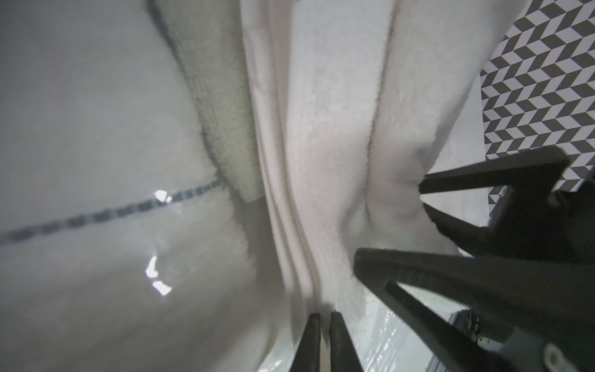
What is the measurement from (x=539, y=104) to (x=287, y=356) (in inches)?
24.57

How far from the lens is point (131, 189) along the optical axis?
6.4cm

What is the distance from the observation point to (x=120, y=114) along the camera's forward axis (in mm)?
61

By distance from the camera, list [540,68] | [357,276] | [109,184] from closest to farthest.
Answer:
[109,184] → [357,276] → [540,68]

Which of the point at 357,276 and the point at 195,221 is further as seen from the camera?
the point at 357,276

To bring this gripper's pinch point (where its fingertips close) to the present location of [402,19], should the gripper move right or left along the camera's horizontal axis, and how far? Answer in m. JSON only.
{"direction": "right", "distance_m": 0.036}

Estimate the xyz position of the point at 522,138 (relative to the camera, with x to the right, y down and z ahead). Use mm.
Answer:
(468, -111, 452)

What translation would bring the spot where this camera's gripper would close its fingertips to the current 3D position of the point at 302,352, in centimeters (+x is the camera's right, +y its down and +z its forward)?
(-0.2, -0.2, -2.8)

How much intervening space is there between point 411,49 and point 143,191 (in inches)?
4.38

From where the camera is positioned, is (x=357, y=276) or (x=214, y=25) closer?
(x=214, y=25)

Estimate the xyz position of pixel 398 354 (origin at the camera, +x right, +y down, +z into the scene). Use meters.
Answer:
(0.086, 0.144, 0.197)

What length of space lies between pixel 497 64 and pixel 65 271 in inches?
26.35

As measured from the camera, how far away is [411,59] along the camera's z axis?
8.8 cm

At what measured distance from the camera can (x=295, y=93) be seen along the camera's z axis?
0.07 meters

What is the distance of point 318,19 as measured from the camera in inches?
2.54

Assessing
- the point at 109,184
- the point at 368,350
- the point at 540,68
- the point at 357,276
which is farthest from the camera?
the point at 540,68

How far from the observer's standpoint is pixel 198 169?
0.08 meters

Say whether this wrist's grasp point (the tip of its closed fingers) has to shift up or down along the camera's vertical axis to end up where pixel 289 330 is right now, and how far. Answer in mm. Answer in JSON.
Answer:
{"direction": "down", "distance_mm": 23}

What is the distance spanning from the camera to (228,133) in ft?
0.27

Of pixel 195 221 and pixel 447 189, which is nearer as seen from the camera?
pixel 195 221

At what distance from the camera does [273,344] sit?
0.362 ft

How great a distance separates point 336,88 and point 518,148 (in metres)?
0.60

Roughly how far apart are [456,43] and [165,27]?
10.9cm

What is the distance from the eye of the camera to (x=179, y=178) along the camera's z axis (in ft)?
0.24

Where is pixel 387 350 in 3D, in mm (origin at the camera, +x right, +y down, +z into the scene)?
(71, 132, 186)

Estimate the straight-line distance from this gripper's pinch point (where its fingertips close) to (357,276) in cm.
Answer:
3.1

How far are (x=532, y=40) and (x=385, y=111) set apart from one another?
0.56 m
